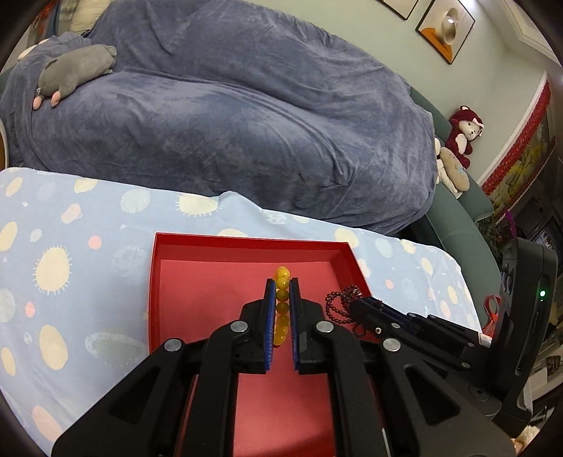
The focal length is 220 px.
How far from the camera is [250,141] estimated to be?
64.2cm

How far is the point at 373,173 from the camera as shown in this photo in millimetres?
823

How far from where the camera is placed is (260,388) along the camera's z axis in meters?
0.171

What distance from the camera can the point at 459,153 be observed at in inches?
56.44

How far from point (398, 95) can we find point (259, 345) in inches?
58.68

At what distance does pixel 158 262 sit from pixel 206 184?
0.557m

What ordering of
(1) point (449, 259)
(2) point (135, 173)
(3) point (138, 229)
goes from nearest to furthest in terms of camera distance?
(3) point (138, 229)
(1) point (449, 259)
(2) point (135, 173)

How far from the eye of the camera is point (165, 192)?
0.281 meters

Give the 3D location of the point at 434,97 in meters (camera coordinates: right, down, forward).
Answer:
(1.329, -1.144, 1.272)

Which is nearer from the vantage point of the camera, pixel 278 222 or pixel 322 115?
pixel 278 222

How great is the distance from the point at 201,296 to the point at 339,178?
702 mm

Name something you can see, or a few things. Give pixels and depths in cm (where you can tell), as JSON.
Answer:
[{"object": "red box", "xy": [211, 281], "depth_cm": 22.6}, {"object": "yellow bead bracelet", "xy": [282, 309]}, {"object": "dark bead necklace", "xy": [340, 302]}]

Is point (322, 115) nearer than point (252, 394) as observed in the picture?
No

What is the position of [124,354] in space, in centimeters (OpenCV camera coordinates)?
(-14.9, 12.0, 13.7)

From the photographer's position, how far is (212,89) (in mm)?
701

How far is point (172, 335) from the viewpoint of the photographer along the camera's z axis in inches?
6.79

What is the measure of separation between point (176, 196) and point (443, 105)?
7.299 feet

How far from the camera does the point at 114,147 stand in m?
0.508
